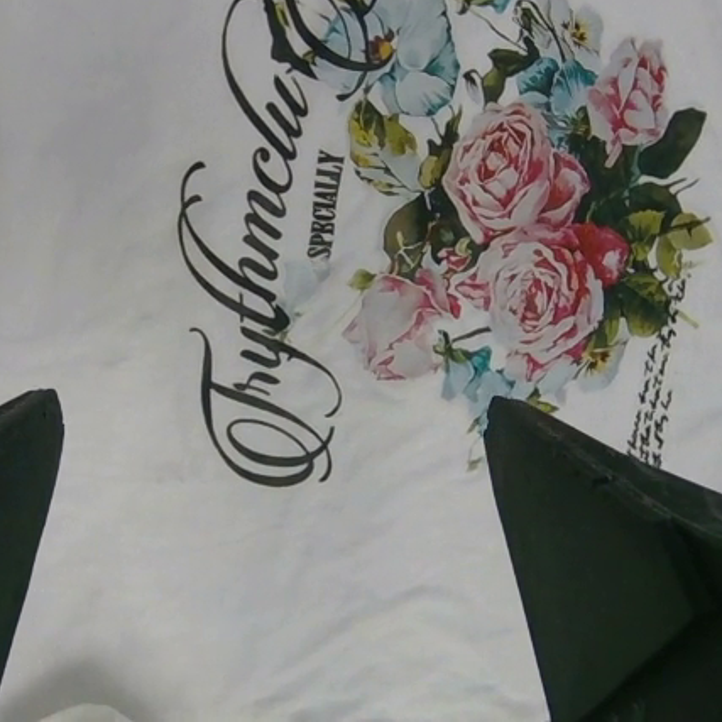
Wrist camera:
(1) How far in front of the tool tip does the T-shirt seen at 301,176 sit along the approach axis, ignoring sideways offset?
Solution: about 0.145 metres
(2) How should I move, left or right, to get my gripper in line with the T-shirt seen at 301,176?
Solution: right
